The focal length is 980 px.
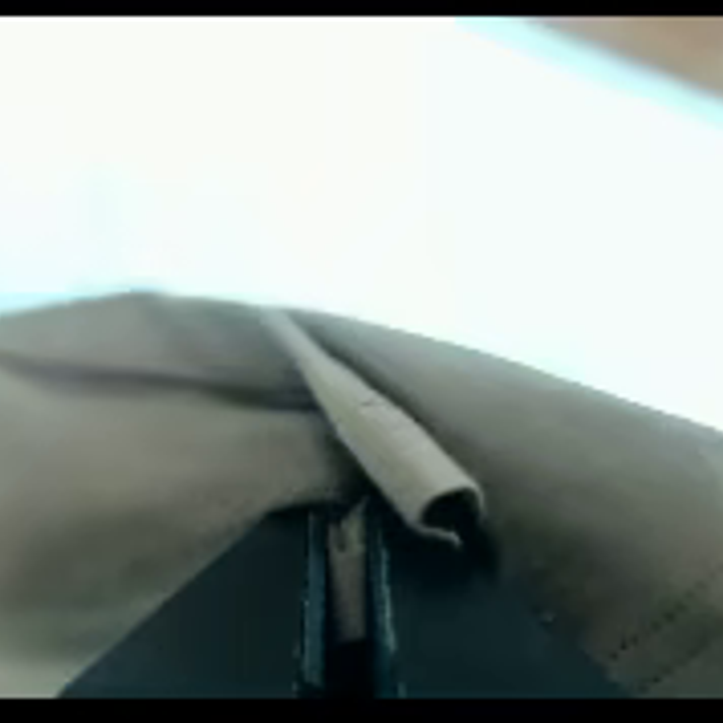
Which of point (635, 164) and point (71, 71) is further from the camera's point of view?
point (635, 164)

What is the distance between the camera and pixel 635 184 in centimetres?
75.0

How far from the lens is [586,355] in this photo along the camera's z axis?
0.676m

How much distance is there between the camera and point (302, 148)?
58.7cm

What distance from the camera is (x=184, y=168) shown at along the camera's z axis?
1.773ft

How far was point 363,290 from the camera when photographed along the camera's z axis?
592 mm

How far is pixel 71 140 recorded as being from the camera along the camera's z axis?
50.6cm

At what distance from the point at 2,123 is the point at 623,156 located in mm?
464

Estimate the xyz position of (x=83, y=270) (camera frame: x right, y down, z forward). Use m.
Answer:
(-0.141, -0.046, 0.495)

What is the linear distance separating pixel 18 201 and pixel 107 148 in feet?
0.190

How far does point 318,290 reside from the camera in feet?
1.870

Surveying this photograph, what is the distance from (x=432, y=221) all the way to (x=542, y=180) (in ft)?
0.364

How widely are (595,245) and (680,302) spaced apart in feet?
0.290

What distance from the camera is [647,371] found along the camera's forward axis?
0.704 meters

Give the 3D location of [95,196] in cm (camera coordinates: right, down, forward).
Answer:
(-13.8, -8.6, 50.9)

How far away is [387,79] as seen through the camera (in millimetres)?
635

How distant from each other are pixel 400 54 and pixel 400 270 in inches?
5.94

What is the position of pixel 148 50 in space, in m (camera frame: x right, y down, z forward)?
(-0.117, -0.171, 0.539)

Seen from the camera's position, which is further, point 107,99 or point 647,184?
point 647,184

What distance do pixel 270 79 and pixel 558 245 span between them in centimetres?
23.9
